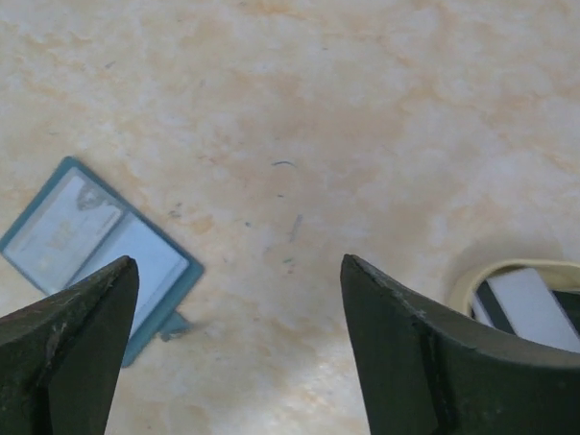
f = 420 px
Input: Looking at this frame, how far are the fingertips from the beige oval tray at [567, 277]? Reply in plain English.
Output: Roughly 10.1 inches.
